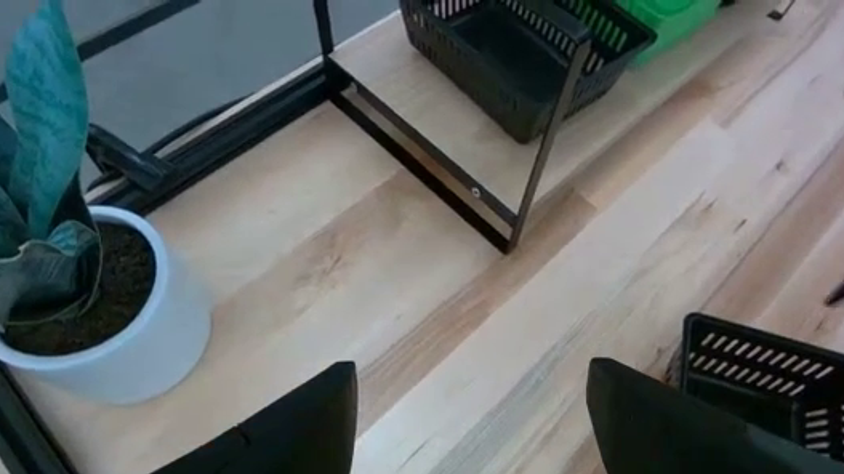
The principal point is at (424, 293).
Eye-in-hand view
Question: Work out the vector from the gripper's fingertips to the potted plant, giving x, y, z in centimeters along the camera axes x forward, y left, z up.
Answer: [16.2, 18.3, 1.4]

